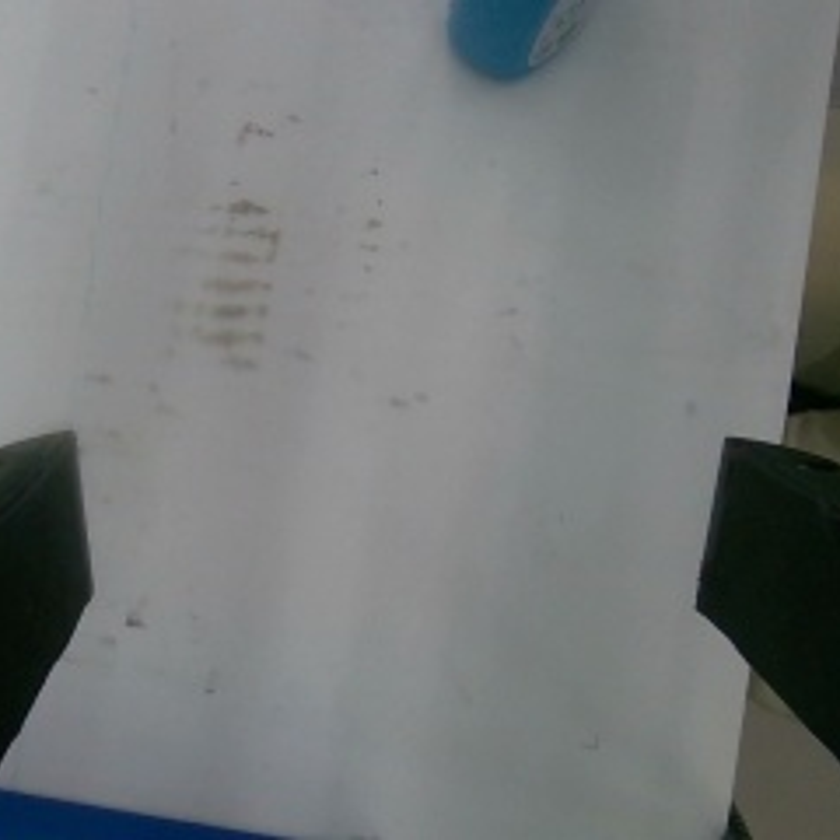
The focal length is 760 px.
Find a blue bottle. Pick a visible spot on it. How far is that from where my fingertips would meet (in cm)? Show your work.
Where the fingertips would meet: pixel (382, 470), depth ≈ 11.4 cm
Blue bottle: pixel (495, 47), depth ≈ 30.5 cm
Ahead = object depth − fingertip depth = 30.5 − 11.4 = 19.1 cm
Right of the fingertips ≈ 6.2 cm
Down from the fingertips ≈ -15.8 cm
Distance = √(ahead² + right² + down²) = √(19.1² + 6.2² + (-15.8)²) = 25.6 cm
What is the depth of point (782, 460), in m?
0.084
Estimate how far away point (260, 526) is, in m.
0.324
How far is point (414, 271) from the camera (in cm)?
32.5
